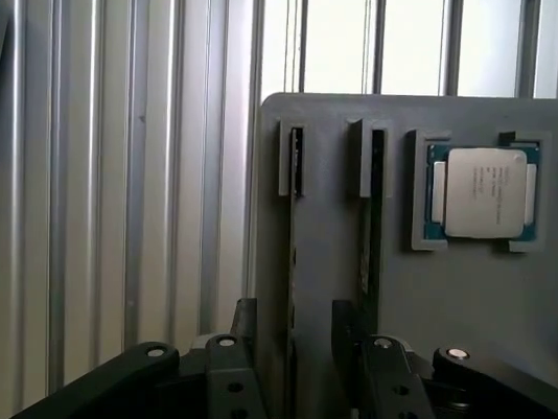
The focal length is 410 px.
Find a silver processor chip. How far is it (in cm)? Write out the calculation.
Pixel: (486, 184)
Opposite edges: (483, 237), (487, 149)
Span in pixels = √((487 − 483)² + (237 − 149)²) = 88 px
Actual span ≈ 4.2 cm
Depth = focal length × actual span / span in pixels = 410 × 4.2 / 88 = 19.6 cm
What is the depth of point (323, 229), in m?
0.208
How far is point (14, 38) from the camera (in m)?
0.211
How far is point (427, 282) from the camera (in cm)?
20.8
